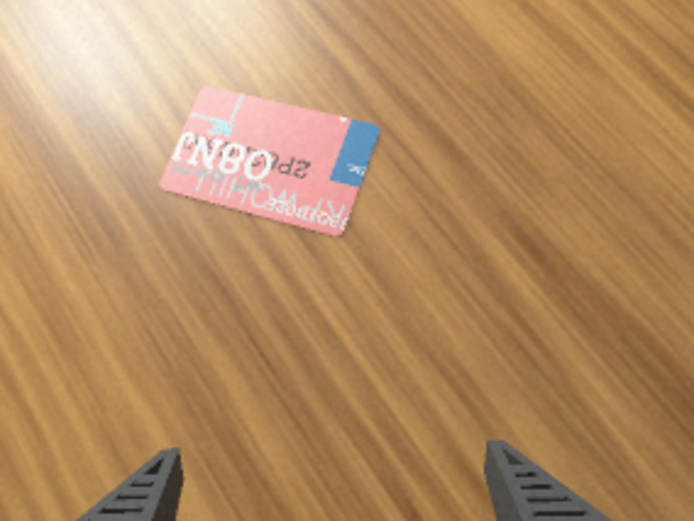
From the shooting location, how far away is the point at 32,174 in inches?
11.86

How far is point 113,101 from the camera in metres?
0.31

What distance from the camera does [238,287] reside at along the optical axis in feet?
0.89

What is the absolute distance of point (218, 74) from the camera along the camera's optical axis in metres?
0.31

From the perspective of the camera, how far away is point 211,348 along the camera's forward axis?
26.2 cm

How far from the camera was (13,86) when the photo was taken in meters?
0.32

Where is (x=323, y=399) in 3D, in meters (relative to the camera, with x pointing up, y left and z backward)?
(-0.055, 0.010, -0.250)

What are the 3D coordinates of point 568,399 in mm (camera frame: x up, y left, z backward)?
(-52, -81, -241)

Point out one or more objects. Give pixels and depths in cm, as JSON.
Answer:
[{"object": "card", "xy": [272, 160], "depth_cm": 28.9}]

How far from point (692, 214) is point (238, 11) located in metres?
0.22

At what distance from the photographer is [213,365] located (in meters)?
0.26

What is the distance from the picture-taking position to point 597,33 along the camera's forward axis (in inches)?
11.64
